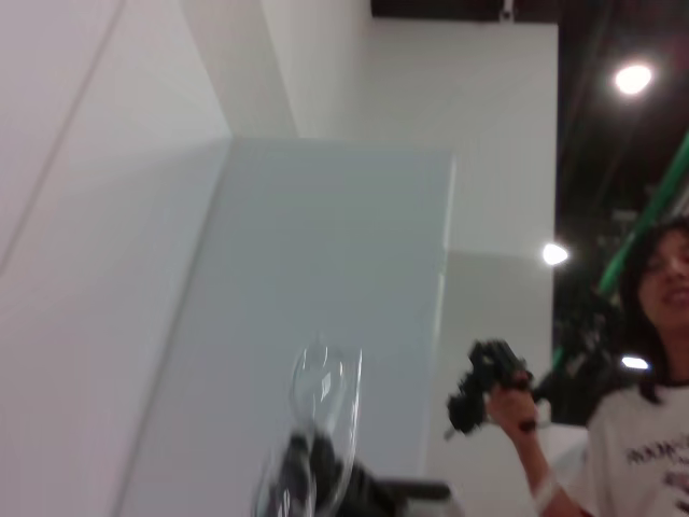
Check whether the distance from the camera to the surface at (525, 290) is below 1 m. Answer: no
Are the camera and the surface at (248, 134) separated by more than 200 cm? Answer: no
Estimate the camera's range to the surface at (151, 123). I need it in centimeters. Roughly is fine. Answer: 85 cm
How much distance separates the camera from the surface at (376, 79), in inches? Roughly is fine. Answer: 99 in
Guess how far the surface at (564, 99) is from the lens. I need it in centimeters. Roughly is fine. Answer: 431 cm
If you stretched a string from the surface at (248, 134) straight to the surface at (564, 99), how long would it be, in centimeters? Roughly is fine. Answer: 354 cm
